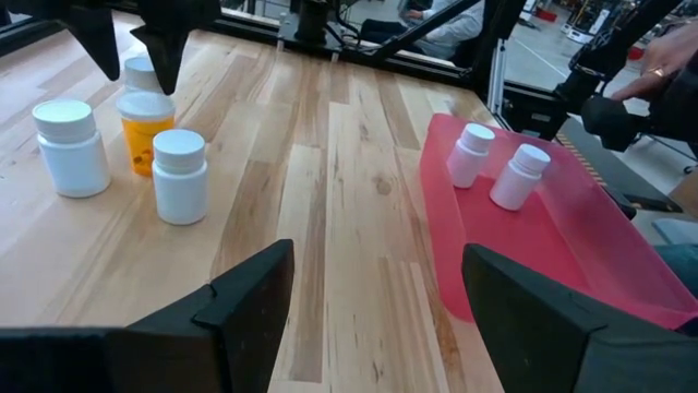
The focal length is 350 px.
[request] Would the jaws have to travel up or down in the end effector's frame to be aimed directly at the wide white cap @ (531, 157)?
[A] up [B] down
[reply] [B] down
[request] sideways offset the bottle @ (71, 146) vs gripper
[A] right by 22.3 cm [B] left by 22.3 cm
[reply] [B] left by 22.3 cm
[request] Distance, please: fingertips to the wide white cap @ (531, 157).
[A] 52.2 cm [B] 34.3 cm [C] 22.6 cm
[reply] [B] 34.3 cm
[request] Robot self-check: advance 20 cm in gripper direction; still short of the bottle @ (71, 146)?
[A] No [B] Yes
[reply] [A] No
